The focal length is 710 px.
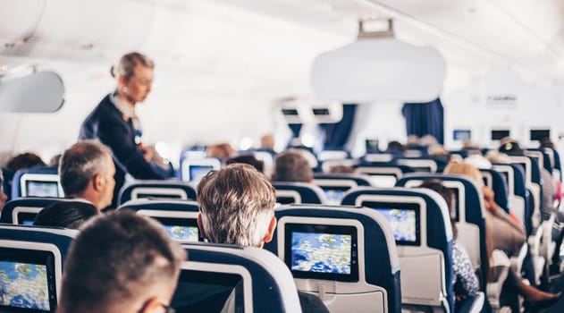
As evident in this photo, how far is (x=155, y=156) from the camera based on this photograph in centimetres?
552

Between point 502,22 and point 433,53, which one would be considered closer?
point 433,53

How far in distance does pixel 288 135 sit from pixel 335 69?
1190 cm

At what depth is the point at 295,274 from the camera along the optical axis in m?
2.93

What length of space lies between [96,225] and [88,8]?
4.83 m

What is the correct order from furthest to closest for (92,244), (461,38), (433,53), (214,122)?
(214,122)
(461,38)
(433,53)
(92,244)

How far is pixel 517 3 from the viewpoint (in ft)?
23.1

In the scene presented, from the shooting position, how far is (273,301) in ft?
5.27

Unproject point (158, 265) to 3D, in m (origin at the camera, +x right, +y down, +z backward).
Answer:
(-0.21, 0.19, -1.23)

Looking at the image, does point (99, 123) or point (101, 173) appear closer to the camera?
point (101, 173)

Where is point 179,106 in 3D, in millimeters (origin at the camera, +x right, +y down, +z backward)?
(-1780, -859, -12375)

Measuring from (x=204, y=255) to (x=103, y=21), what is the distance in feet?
15.5

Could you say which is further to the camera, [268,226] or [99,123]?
[99,123]

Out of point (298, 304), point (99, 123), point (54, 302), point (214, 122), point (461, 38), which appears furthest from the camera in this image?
point (214, 122)

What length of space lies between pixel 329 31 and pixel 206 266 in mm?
8451

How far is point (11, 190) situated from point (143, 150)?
127 cm

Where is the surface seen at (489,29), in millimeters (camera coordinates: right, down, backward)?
(2552, -1568, -8797)

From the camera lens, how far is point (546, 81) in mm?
17891

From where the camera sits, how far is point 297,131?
698 inches

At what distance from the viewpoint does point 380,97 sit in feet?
18.7

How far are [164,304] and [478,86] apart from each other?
16990 millimetres

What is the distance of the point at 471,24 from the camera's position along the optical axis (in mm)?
8469

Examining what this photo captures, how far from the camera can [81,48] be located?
6199mm
